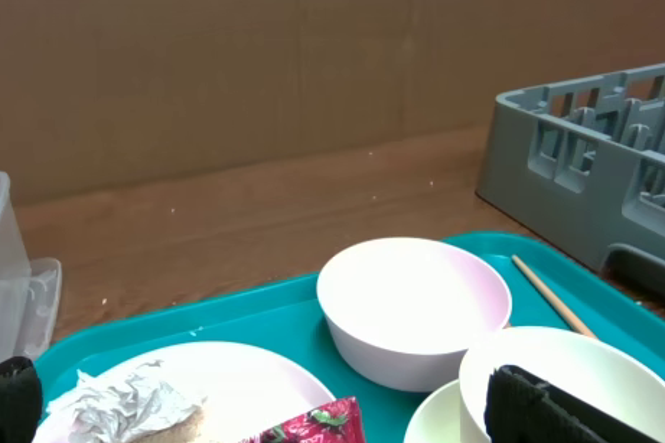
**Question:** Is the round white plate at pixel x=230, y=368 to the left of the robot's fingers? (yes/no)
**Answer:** yes

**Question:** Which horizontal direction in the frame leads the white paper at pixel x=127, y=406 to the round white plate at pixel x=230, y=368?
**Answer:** right

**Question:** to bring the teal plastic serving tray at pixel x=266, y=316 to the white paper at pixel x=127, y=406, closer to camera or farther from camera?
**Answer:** closer

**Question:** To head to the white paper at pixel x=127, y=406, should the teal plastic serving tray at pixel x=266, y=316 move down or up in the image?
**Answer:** down

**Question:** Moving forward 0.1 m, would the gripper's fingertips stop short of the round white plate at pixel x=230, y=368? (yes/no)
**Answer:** yes

